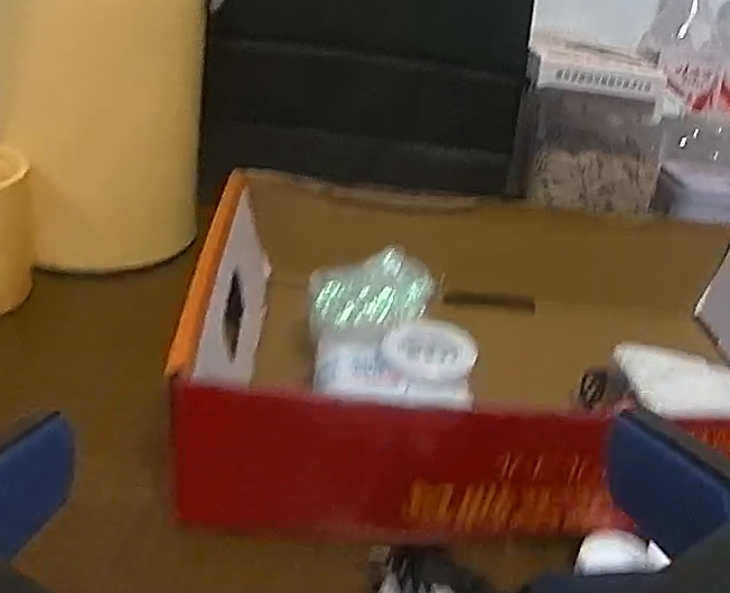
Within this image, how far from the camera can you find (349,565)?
308 millimetres

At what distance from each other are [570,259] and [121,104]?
0.290 m

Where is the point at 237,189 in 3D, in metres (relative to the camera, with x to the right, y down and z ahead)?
(-0.070, -0.059, 0.456)

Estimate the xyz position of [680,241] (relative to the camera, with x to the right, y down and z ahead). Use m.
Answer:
(0.204, -0.033, 0.513)

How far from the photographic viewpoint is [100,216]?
481 mm

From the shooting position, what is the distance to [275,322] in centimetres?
47.1

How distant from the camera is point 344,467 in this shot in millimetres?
298

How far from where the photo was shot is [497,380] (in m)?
0.448

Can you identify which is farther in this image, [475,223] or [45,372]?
[475,223]

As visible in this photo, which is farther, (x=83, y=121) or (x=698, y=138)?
(x=698, y=138)

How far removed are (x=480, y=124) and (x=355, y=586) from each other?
0.404m

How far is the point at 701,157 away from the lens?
2.290 ft

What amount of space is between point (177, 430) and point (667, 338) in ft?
1.119

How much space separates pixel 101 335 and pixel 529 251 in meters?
0.260

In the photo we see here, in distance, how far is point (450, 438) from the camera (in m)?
0.293

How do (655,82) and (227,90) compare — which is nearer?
(655,82)

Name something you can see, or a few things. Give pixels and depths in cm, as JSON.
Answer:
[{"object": "red cardboard box", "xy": [404, 470], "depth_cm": 30.0}, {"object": "shiny green packet", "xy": [371, 298], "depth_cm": 40.4}, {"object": "yellow jug", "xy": [101, 46], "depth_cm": 44.2}, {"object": "white jar", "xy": [426, 358], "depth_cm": 35.1}]

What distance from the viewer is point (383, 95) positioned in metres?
0.607
